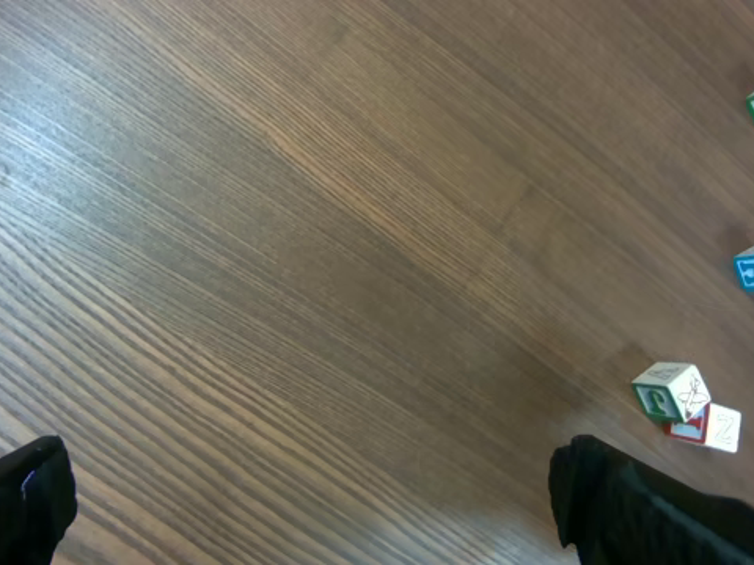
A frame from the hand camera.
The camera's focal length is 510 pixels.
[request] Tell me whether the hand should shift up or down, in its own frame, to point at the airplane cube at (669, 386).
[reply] Down.
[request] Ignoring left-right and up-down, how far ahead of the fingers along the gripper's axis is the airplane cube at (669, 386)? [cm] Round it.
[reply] 21 centimeters.
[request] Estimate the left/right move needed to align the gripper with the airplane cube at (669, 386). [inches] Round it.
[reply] Right: 9 inches.
